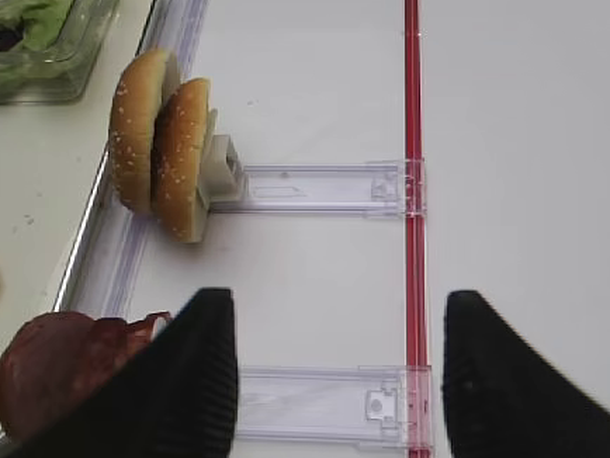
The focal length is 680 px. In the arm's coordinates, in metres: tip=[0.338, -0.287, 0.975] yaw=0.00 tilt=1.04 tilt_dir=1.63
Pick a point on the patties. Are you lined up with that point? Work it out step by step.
Patties: at (62, 364)
Where the gripper would land if lowered vertically: below the image
Gap right in the image ≈ -0.137 m
Gap up in the image ≈ 0.064 m
Image right, in the arm's axes = (cos(yaw), sin(yaw)) = (cos(0.00), sin(0.00)) = (1.000, 0.000)
Image up, in the arm's axes = (-sin(yaw), cos(yaw)) = (0.000, 1.000)
Move = gap right × image right + gap up × image up = -0.137 × (1.000, 0.000) + 0.064 × (0.000, 1.000) = (-0.137, 0.064) m
Goal = tip + move = (0.338, -0.287) + (-0.137, 0.064) = (0.201, -0.223) m
Length of the move = √((-0.137)² + 0.064²) = 0.151 m
Lined up (within 0.02 m)? 0.151 ≥ 0.02, so no
